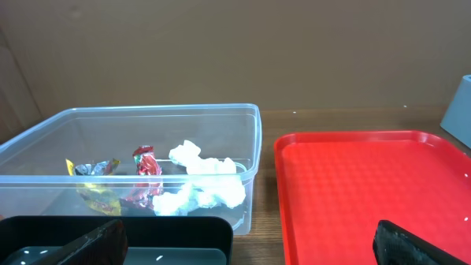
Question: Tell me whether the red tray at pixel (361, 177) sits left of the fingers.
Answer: No.

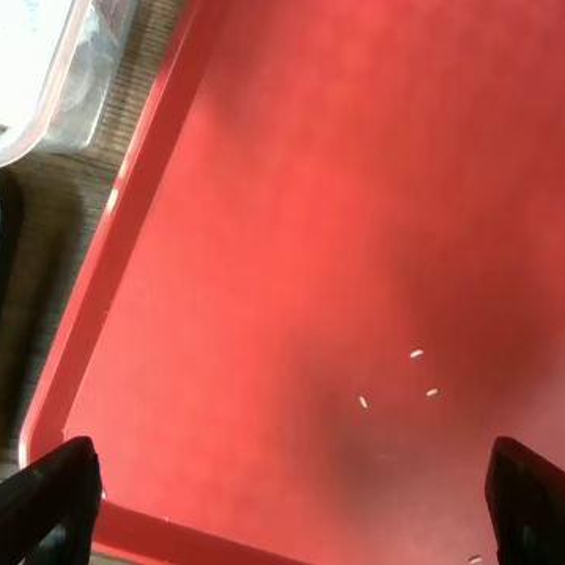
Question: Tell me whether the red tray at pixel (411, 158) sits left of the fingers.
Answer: No.

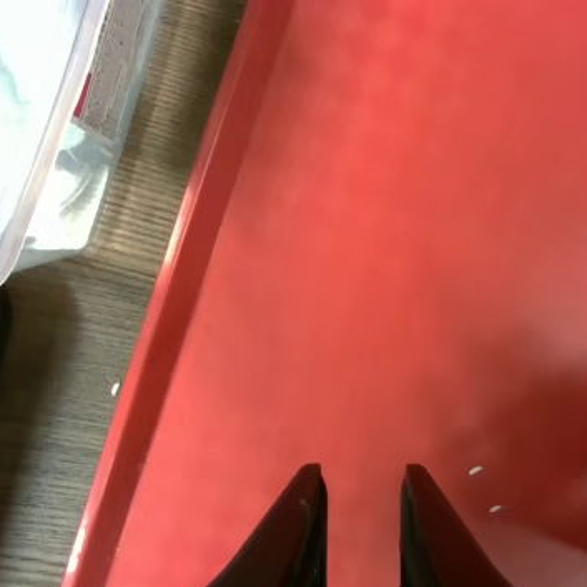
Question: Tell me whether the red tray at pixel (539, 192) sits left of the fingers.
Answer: No.

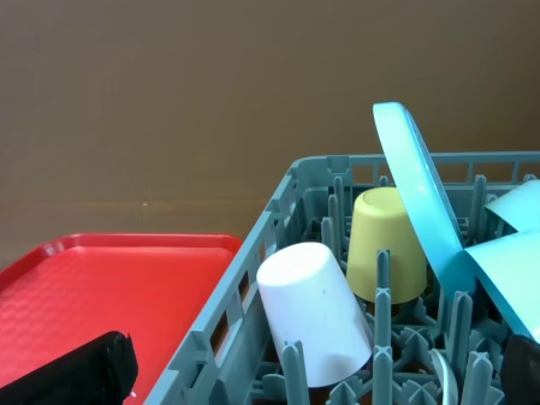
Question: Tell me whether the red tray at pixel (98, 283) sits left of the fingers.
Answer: Yes.

